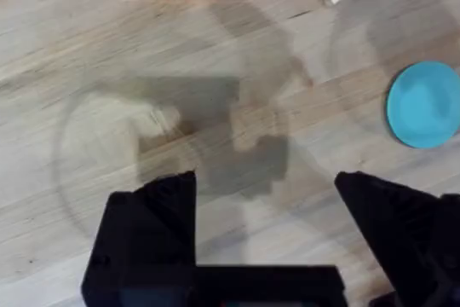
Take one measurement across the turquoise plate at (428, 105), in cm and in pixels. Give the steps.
True size: about 11.4 cm
Edge pixels: (425, 61), (425, 147)
Apparent size = 147 - 61 = 86 px
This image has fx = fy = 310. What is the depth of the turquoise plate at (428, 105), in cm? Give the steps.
Distance = focal length * true size / apparent size = 310 * 11.4 / 86 = 41.1 cm
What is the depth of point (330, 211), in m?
0.422
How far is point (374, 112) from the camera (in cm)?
41.3
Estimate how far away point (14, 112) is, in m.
0.363
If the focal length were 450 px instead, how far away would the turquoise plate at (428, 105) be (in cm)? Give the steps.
Distance = focal length * true size / apparent size = 450 * 11.4 / 86 = 59.7 cm
